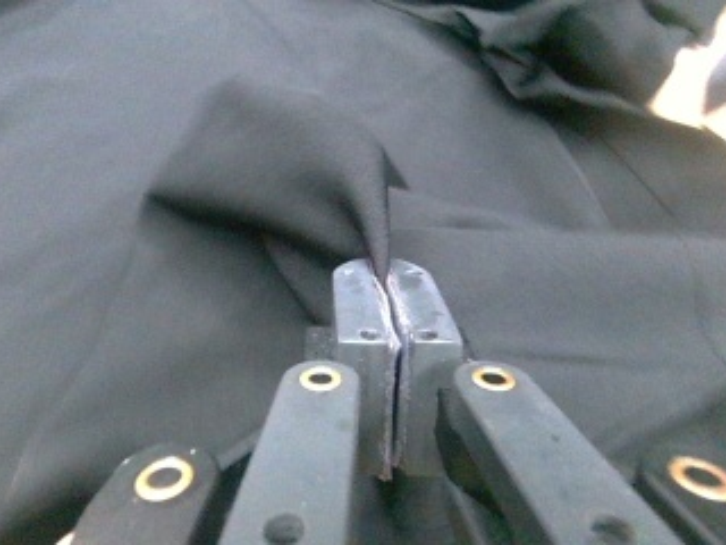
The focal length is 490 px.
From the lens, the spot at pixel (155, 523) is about 0.05 m away.
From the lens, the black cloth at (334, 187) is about 0.13 m away.
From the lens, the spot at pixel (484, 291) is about 0.17 m away.
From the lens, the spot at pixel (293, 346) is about 0.16 m away.
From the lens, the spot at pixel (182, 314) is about 0.16 m away.
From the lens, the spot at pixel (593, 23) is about 0.20 m away.
